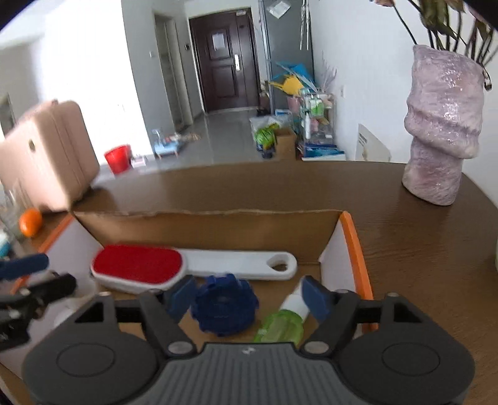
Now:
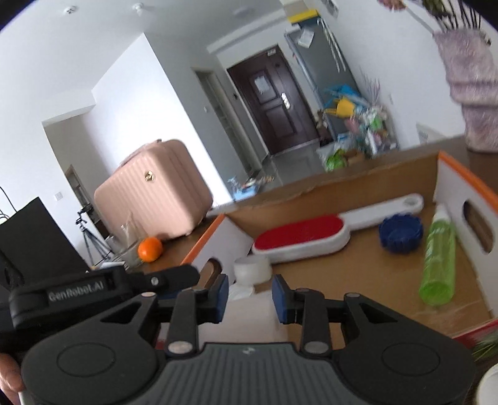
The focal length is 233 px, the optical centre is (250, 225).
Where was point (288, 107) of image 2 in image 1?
[237, 68]
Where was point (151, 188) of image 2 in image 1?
[34, 158]
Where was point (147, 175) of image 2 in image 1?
[31, 144]
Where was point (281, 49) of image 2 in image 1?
[251, 12]
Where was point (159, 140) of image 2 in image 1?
[56, 102]
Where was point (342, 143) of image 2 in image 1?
[278, 118]
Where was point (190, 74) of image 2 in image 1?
[148, 16]
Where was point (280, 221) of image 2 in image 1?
[125, 237]
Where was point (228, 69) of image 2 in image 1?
[190, 19]
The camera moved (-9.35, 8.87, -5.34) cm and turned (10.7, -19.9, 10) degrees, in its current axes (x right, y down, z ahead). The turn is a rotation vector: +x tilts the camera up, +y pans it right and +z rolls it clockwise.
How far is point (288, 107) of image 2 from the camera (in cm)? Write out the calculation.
Match in image 1: (237, 68)
Lens distortion: too large to triangulate
Depth by eye ≈ 414.2 cm
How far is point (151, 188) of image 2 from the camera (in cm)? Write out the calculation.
Match in image 1: (34, 158)
Lens distortion: too large to triangulate
Depth by eye ≈ 50.4 cm
